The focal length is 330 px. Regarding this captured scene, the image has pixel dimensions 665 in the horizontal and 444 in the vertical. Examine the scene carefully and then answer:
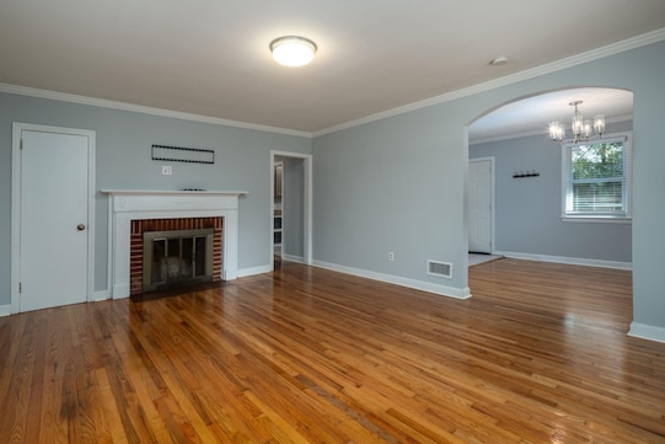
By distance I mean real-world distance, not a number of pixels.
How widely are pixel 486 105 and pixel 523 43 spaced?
101cm

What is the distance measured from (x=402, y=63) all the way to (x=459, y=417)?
9.49ft

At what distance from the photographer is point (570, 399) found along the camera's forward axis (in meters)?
2.09

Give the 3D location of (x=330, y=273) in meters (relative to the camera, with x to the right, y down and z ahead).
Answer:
(-0.05, 0.86, 5.61)

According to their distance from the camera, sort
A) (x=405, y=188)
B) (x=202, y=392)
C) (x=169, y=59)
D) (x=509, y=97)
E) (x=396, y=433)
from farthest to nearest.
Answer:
(x=405, y=188)
(x=509, y=97)
(x=169, y=59)
(x=202, y=392)
(x=396, y=433)

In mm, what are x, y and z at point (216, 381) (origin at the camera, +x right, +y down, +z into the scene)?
(-774, 1062, 2215)

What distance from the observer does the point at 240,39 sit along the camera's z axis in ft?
8.67

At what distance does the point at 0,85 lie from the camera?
134 inches

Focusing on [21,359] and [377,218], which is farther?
[377,218]

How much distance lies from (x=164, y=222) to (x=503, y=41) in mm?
4419

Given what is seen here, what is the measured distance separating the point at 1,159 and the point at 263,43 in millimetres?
3180

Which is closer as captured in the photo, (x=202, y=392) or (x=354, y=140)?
(x=202, y=392)

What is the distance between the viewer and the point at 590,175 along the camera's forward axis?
6.23 metres

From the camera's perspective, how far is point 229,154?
17.2 feet

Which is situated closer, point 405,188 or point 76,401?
point 76,401

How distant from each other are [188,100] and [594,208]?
7.05 meters

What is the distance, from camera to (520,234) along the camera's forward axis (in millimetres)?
7042

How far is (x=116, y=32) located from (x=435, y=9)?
94.8 inches

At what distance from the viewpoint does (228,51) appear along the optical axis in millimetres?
2833

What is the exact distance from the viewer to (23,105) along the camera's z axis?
3553 millimetres

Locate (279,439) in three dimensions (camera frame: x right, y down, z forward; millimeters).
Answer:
(-269, 1091, 1692)

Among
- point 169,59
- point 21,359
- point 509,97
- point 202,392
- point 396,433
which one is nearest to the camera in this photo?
point 396,433

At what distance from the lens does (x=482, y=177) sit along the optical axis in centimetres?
761
